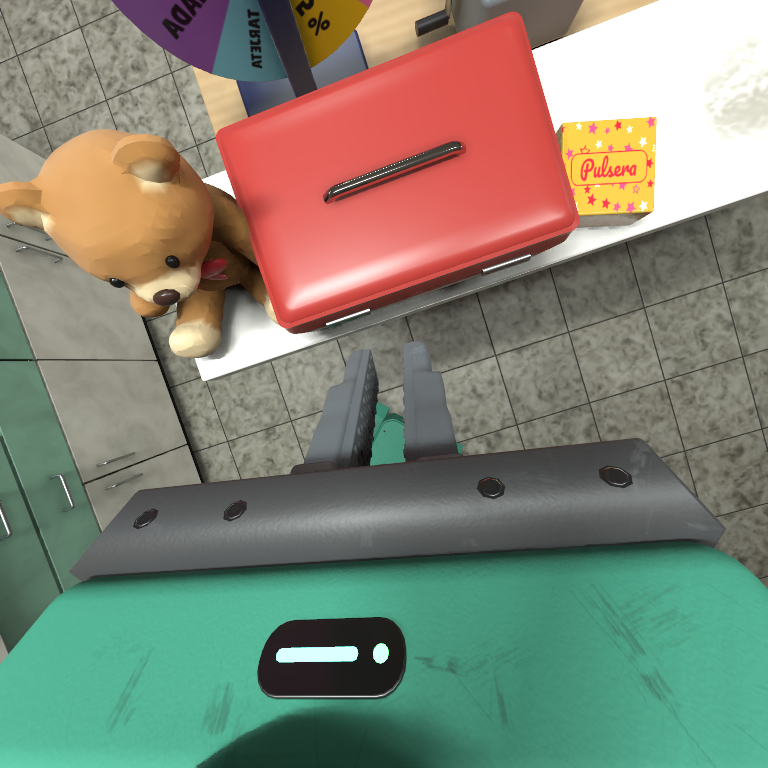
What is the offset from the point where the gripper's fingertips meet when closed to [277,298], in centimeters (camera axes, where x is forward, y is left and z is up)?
(10.0, 8.8, 5.8)

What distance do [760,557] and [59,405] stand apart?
2.811m

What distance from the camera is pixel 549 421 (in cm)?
143.1

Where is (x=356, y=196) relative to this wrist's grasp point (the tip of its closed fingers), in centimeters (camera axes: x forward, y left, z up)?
(8.9, 2.4, 13.3)

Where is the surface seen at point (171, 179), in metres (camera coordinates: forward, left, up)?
(0.187, 0.125, 0.120)

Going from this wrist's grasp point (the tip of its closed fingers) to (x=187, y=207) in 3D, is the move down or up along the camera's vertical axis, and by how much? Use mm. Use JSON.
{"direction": "up", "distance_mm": 99}

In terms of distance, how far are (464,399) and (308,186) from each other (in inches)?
50.97

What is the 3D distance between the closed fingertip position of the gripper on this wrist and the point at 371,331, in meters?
1.317

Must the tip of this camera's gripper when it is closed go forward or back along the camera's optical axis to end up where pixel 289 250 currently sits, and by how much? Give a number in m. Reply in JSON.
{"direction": "forward", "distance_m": 0.095}

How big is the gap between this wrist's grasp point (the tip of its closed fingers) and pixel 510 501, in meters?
0.104

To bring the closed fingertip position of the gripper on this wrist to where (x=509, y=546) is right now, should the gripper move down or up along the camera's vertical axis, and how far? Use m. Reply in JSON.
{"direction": "down", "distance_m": 0.035}

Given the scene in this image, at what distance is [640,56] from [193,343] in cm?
49.8

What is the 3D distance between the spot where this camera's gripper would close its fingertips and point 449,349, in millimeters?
1323

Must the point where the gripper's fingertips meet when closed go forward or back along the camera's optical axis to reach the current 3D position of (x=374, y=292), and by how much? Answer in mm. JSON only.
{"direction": "forward", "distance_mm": 96}

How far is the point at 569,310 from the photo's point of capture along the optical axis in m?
1.393

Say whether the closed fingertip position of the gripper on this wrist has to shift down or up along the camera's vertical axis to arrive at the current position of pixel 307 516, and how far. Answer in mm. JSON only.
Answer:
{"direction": "down", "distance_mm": 35}

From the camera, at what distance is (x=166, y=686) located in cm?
4.1

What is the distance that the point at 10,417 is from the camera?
85.2 cm

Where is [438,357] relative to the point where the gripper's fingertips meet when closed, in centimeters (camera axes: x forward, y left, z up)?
(128.7, -24.4, 11.1)

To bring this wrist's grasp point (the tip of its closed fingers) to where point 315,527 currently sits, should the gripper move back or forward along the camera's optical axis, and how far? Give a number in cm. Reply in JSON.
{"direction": "back", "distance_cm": 9.5}
